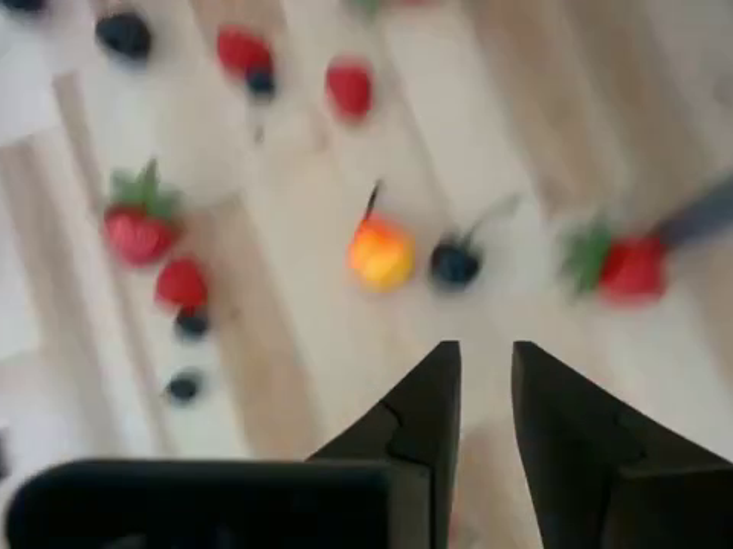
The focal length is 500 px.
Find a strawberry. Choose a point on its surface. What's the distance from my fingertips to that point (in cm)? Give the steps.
Where the fingertips would meet: at (488, 361), depth ≈ 10.9 cm
Strawberry: at (180, 287), depth ≈ 23.7 cm
Ahead = object depth − fingertip depth = 23.7 − 10.9 = 12.8 cm
Right of the fingertips ≈ -13.6 cm
Down from the fingertips ≈ -1.4 cm
Total distance = √(ahead² + right² + down²) = √(12.8² + (-13.6)² + (-1.4)²) = 18.7 cm
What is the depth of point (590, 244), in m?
0.235
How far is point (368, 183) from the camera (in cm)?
25.0
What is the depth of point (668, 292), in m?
0.231
